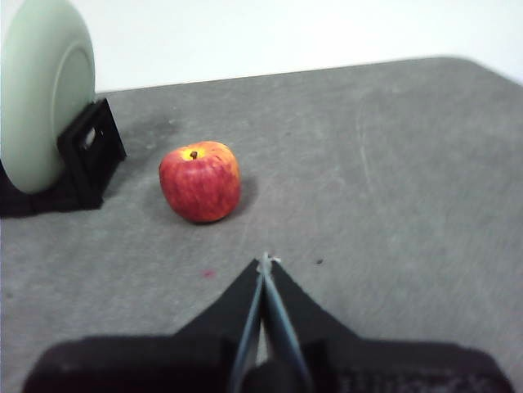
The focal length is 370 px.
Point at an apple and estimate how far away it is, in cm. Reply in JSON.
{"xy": [198, 172], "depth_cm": 31.2}
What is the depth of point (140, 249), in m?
0.33
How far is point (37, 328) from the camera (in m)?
0.26
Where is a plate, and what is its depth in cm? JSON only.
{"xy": [47, 59], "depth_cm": 31.1}
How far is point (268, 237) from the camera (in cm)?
32.5
